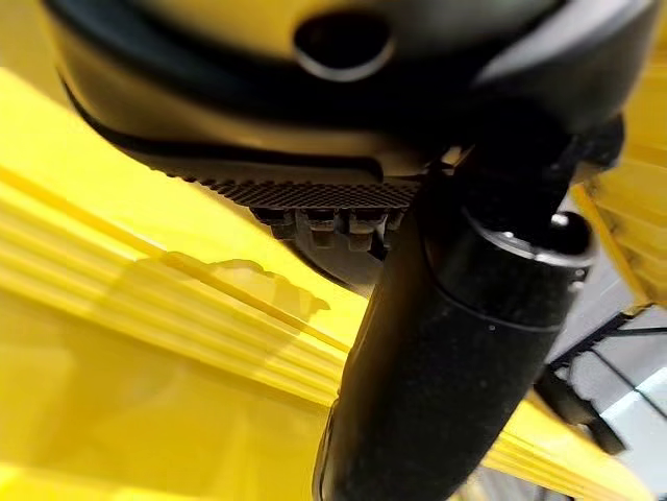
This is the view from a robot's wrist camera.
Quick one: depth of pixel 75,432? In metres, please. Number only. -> 0.127
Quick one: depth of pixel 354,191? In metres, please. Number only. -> 0.079
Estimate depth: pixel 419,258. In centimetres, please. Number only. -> 6.7
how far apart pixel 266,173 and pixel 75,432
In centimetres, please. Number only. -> 13.8
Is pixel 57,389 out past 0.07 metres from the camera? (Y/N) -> Y
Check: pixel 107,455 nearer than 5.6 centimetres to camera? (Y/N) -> N
